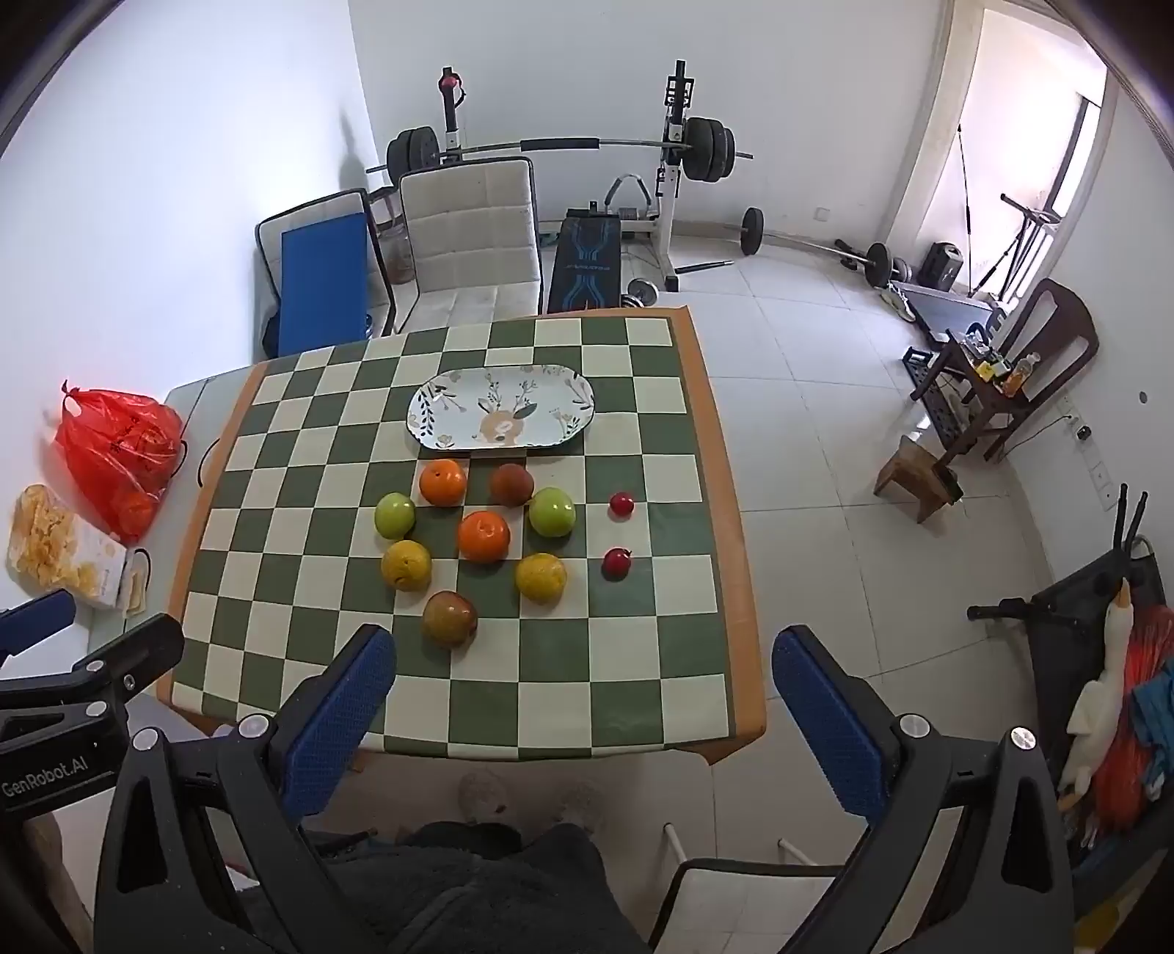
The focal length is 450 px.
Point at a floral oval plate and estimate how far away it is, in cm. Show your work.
Location: (511, 405)
Endpoints: (408, 411), (594, 403)
Apparent span = √((594 − 408)² + (411 − 403)²) = 186 px
True span ≈ 28.0 cm
Depth = focal length × true span ÷ apparent span = 450 × 28.0 ÷ 186 = 67.7 cm
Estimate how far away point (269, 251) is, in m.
1.036
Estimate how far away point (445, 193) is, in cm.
105.5
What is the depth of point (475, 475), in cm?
61.2
